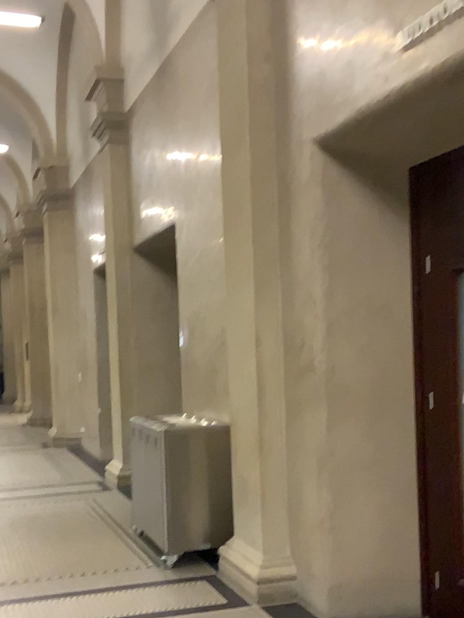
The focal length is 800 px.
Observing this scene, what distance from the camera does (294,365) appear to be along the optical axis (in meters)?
4.68

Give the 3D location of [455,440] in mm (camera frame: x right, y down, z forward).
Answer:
(1198, 705, 4309)

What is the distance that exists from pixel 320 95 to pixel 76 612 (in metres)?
3.25

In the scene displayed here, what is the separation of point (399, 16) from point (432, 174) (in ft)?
3.29

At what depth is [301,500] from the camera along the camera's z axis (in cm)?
460

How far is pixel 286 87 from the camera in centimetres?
493

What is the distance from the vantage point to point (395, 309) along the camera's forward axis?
4.66 metres

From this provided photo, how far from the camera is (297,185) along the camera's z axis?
15.4ft

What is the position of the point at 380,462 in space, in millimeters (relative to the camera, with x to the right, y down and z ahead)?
(855, 886, 4598)

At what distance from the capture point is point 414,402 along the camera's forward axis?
14.6 ft

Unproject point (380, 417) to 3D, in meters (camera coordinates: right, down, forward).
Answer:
(0.85, 0.63, 4.61)

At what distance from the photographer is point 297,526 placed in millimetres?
4643

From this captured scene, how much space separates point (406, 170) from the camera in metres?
4.64

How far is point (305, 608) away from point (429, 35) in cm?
313

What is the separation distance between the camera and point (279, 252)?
4.95 metres
